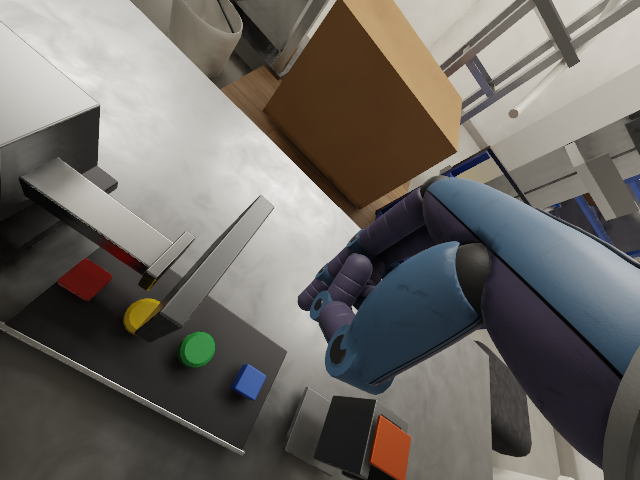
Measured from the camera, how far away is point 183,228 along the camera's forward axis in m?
0.41

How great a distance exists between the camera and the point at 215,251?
20.7 cm

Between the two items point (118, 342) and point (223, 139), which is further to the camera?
point (223, 139)

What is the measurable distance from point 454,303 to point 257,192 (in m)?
0.48

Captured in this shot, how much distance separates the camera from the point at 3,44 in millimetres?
212

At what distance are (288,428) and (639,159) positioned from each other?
3.08 m

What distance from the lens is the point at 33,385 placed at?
27.0 cm

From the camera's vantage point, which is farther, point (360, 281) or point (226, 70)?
point (226, 70)

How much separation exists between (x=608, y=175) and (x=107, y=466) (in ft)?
9.29

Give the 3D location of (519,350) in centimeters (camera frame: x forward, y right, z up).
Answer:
(6.2, 4.5, -2.5)

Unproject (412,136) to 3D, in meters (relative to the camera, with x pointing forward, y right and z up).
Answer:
(1.452, 0.492, 0.551)

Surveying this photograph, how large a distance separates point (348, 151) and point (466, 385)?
4.345ft

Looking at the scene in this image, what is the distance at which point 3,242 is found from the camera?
26.8cm

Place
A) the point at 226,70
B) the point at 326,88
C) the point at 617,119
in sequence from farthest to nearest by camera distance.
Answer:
the point at 617,119, the point at 226,70, the point at 326,88

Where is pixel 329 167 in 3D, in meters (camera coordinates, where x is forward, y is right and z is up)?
(1.781, 0.062, 0.473)

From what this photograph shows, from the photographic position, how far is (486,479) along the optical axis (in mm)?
642

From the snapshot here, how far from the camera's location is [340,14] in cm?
120.3

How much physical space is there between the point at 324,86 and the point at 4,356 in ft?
5.02

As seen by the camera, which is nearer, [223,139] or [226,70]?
[223,139]

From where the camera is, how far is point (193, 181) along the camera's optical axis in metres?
0.45

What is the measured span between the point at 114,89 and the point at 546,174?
3.00m

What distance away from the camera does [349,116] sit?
1.50 m

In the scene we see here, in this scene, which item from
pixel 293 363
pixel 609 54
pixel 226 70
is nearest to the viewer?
pixel 293 363
